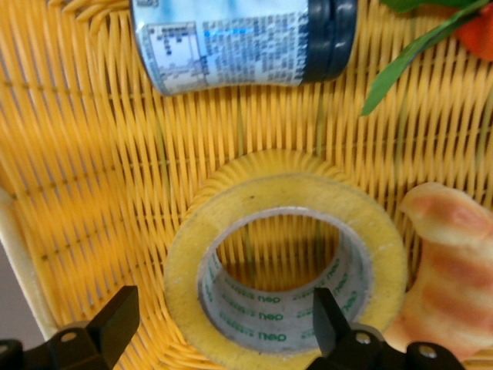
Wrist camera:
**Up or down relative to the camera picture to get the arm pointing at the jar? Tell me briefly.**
The gripper should go up.

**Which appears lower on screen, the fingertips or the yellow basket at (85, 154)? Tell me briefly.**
The fingertips are lower in the picture.

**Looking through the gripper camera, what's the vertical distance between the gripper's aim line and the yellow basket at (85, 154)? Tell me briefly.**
Shift 7.7 cm up to line up.

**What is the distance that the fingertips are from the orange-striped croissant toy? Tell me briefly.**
The gap is 11.7 cm.

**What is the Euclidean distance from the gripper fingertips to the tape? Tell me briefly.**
I estimate 4.5 cm.

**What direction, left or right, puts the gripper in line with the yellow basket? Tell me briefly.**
From what I can see, left.

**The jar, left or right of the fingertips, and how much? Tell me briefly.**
0.7 cm to the right or so.

